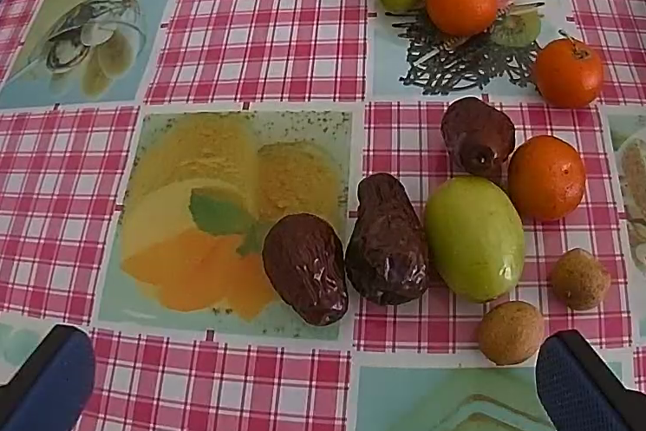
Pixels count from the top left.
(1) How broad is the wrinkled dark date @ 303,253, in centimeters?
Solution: 2.9
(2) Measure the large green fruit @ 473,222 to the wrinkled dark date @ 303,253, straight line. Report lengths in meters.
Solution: 0.065
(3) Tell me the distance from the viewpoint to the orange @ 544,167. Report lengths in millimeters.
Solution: 205
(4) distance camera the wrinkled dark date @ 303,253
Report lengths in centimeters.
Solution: 20.0
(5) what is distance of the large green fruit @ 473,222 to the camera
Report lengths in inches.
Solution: 7.6
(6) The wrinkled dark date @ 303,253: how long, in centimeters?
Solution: 4.3
